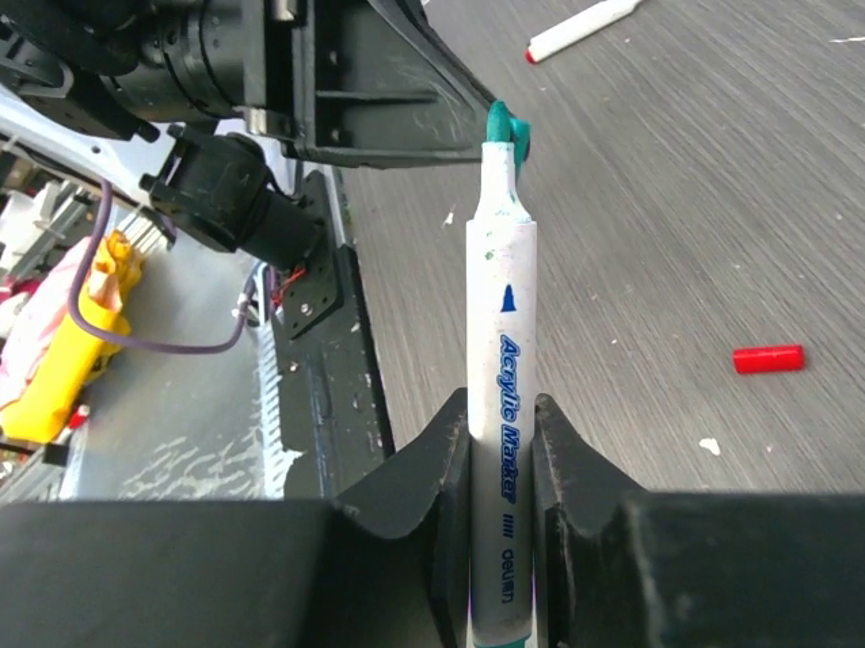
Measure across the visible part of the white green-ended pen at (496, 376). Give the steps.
Real size ≈ 1.2 cm
Opposite edges: (468, 376), (534, 376)
Size in the image = 534 − 468 = 66 px
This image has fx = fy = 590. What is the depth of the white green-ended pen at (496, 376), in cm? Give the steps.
Depth = focal length × real size / size in the image = 590 × 1.2 / 66 = 10.7 cm
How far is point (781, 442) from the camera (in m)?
0.27
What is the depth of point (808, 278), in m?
0.29
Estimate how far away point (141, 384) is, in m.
0.69
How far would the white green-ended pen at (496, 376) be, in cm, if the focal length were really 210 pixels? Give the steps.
Depth = focal length × real size / size in the image = 210 × 1.2 / 66 = 3.8 cm
